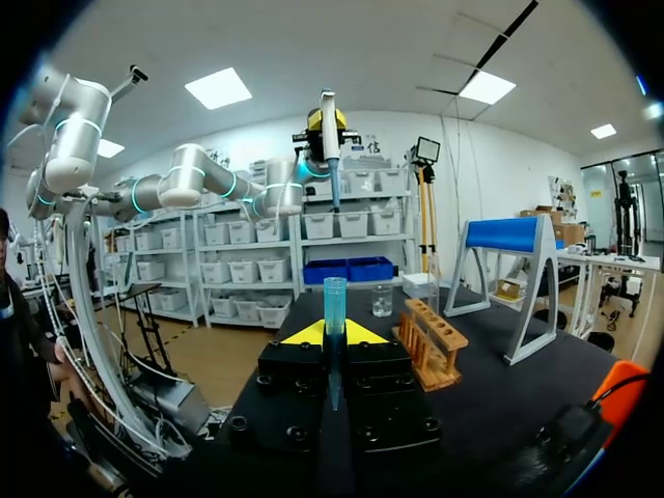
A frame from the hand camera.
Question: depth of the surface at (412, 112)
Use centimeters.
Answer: 254.1 cm, roughly.

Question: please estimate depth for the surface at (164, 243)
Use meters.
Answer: Looks like 2.098 m.

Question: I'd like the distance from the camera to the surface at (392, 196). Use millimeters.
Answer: Around 2012 mm.

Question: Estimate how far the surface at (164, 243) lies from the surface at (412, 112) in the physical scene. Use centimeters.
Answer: Roughly 370.1 cm in a straight line.

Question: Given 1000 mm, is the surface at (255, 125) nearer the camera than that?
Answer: no

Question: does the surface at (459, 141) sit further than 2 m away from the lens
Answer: yes

